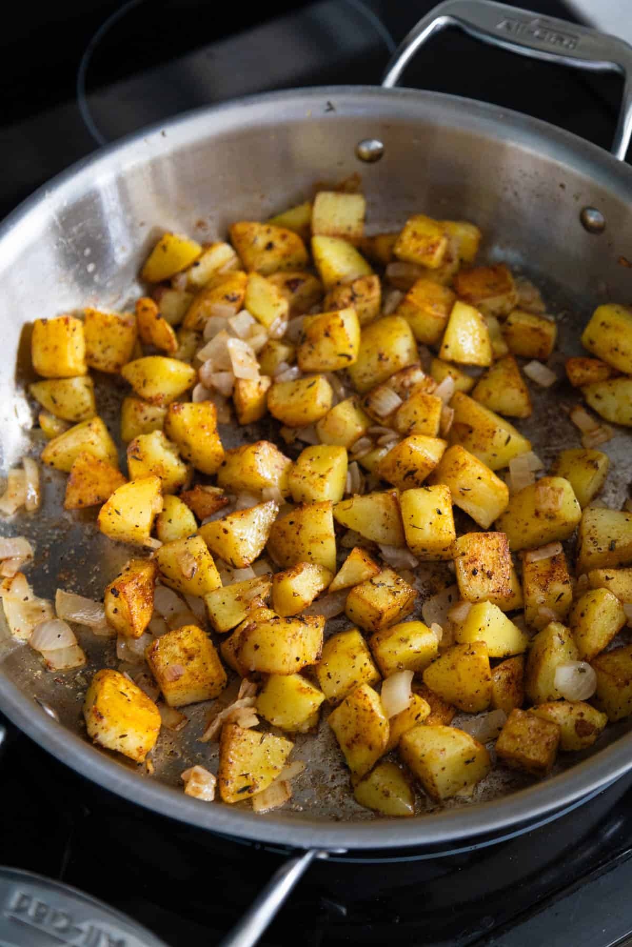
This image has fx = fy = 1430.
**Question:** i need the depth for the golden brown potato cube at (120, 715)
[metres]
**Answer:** 0.413 metres.

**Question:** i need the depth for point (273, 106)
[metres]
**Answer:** 0.517 metres.

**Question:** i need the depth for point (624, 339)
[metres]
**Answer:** 0.491 metres.

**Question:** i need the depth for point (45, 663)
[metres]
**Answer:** 0.445 metres.

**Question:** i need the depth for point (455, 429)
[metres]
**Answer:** 0.487 metres.

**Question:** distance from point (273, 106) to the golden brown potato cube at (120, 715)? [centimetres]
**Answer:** 23.2 centimetres.

